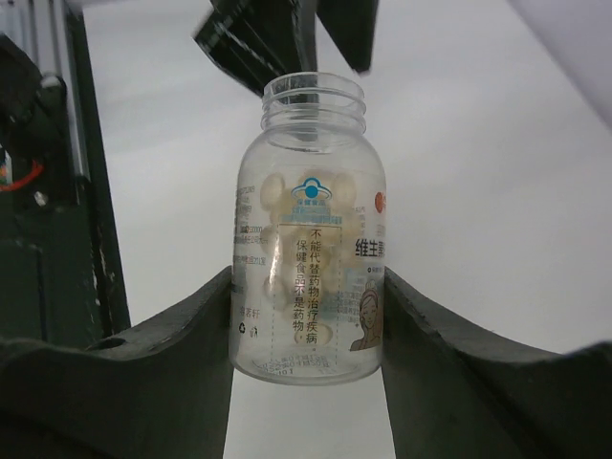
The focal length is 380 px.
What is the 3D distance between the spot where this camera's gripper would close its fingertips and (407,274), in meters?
0.320

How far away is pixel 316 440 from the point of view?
37.2 cm

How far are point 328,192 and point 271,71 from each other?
0.137m

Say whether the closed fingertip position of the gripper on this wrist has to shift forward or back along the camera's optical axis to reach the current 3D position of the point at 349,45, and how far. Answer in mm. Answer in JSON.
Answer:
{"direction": "forward", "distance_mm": 129}

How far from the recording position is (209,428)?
9.8 cm

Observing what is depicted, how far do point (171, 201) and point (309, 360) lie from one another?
0.416m

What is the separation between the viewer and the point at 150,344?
7.3 cm

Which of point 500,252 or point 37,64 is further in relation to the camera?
point 37,64

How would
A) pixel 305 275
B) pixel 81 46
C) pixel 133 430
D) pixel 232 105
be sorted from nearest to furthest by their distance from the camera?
1. pixel 133 430
2. pixel 305 275
3. pixel 232 105
4. pixel 81 46

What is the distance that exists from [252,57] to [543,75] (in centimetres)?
56.0

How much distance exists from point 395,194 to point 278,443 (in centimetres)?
31.9

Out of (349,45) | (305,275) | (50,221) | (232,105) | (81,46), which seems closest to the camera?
(305,275)

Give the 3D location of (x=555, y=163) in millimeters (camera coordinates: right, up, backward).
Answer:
(340, 96, -514)

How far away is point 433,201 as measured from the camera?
48.6 cm

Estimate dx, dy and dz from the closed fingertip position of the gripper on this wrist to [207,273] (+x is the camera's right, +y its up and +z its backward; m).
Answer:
(-0.119, -0.032, -0.289)

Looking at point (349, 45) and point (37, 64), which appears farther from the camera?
point (37, 64)

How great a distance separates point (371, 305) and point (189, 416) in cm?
5.8

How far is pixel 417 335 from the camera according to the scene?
0.087 m

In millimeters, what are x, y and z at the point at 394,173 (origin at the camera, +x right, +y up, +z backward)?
(112, 78, -501)

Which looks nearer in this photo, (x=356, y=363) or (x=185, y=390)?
(x=185, y=390)

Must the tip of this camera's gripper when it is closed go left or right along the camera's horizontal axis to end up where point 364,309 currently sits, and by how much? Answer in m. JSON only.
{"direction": "right", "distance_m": 0.017}

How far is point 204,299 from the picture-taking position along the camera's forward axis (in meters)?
0.106

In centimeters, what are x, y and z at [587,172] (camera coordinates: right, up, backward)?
(38.1, 8.1, -50.8)

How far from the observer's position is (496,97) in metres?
0.559

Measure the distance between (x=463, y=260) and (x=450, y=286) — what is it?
0.038m

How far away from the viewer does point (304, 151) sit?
0.357ft

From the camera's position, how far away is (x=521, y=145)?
1.722 ft
